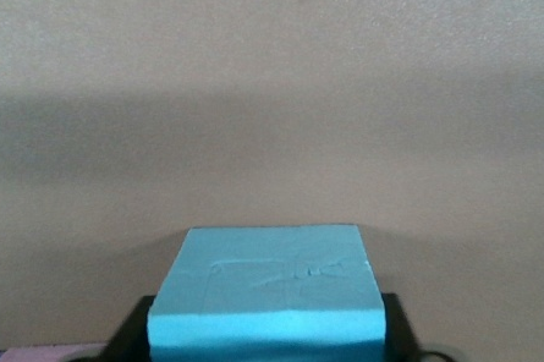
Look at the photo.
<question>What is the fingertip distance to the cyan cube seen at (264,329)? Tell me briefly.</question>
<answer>roughly 4.7 centimetres</answer>
